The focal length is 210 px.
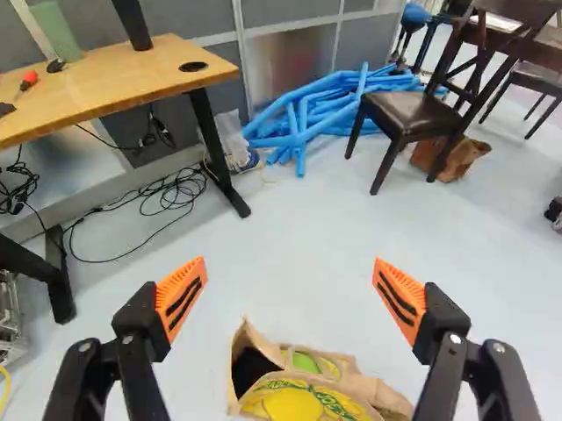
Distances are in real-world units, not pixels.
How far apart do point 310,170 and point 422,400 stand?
1.426 meters

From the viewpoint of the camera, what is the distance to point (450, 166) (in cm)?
133.5

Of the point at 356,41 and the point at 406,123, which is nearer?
the point at 406,123

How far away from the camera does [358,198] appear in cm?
129.3

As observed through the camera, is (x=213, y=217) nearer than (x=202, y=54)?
No

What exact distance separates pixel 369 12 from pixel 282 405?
2.459 meters

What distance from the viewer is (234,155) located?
4.248ft

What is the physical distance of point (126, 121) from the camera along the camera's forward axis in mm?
1055

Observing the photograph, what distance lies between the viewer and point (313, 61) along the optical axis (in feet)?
5.089

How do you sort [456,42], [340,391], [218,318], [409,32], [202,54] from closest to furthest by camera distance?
[340,391] → [202,54] → [218,318] → [456,42] → [409,32]

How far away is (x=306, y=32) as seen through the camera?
4.456ft

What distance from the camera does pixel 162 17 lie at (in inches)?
34.04

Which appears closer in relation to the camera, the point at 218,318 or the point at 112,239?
the point at 218,318

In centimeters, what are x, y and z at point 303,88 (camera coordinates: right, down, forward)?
(10.7, -99.9, 159.7)

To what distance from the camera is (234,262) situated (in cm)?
101.8

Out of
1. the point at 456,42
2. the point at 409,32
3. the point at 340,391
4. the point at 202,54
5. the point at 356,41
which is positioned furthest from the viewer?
the point at 409,32

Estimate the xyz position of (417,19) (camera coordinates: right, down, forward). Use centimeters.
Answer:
(144.2, -224.5, 229.2)

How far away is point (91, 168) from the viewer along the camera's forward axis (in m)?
1.087

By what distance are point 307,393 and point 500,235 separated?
1321 millimetres

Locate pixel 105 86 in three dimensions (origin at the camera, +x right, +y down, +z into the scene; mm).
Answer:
(-532, -385, 594)

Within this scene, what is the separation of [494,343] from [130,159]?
4.989ft

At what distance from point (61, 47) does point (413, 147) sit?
2015mm

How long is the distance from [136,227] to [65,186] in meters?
0.399
